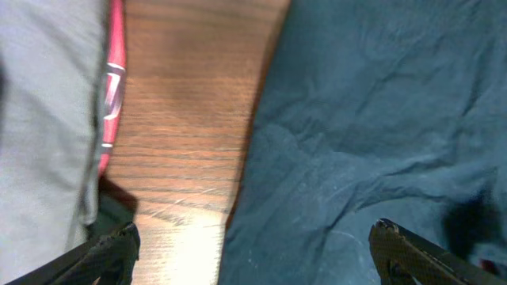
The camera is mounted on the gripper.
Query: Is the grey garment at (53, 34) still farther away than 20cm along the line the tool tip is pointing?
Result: nope
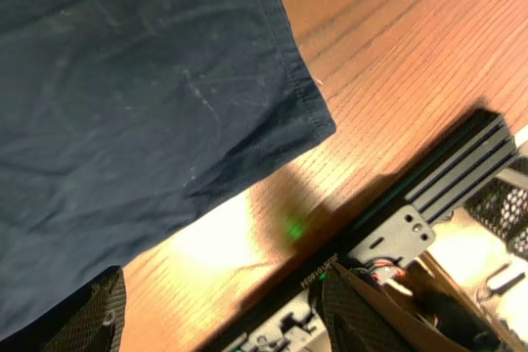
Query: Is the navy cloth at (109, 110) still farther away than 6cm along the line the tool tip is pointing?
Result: yep
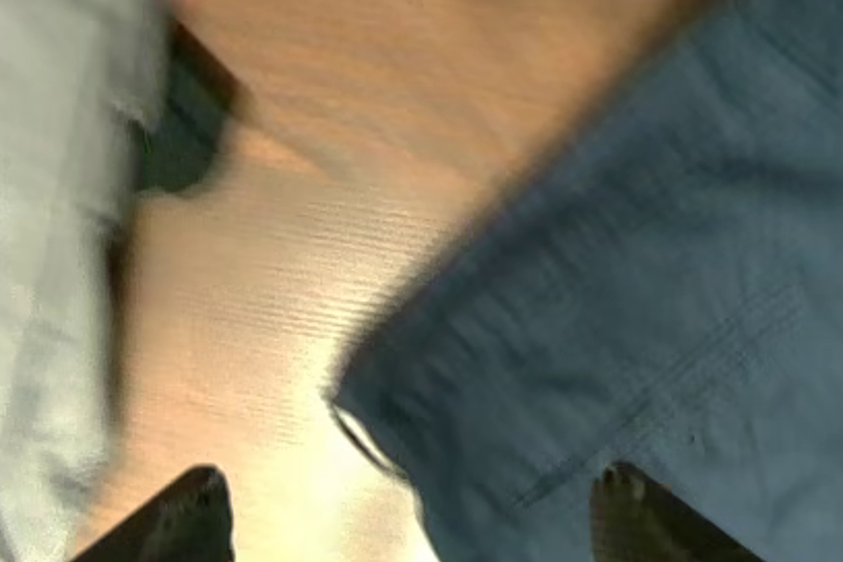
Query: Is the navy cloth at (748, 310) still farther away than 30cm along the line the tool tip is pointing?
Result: nope
